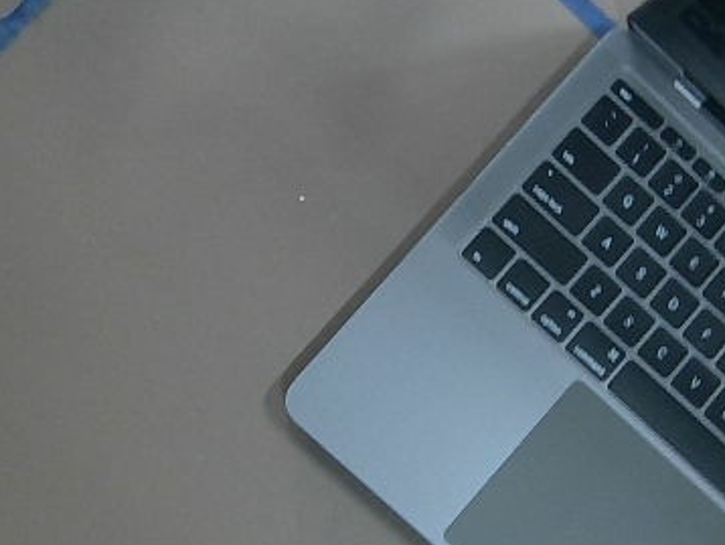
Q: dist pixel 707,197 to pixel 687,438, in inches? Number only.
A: 4.0
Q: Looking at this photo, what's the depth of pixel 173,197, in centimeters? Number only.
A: 37.3
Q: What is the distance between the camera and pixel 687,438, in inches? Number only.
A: 15.2
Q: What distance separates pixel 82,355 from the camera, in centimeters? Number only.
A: 36.5
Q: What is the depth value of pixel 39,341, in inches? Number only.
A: 14.3
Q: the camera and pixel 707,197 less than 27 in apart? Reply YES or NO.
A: YES
